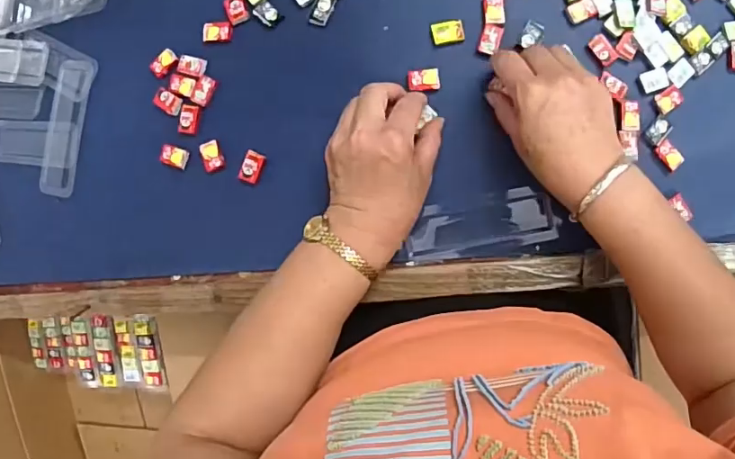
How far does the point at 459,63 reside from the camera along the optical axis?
1.472 ft

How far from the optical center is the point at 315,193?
481 millimetres

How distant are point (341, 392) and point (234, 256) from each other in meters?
0.214

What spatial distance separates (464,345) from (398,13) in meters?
0.281

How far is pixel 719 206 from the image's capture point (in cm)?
41.9

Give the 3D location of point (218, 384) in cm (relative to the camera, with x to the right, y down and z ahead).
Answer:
(-10.3, 10.6, 36.1)

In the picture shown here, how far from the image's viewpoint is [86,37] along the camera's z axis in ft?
1.609

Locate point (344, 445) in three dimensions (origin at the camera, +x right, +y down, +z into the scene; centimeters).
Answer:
(-1.1, 10.2, 24.8)

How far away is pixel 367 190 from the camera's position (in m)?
0.400

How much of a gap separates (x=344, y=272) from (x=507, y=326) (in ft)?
0.401

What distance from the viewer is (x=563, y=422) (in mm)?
236

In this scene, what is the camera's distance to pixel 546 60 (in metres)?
0.381

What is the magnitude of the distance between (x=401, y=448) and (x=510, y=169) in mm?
297

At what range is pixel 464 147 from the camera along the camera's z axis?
18.30 inches

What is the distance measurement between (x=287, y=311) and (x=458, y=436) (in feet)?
0.575

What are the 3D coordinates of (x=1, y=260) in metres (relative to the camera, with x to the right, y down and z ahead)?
(-0.418, 0.029, 0.534)

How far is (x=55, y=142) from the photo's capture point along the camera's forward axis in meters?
0.500
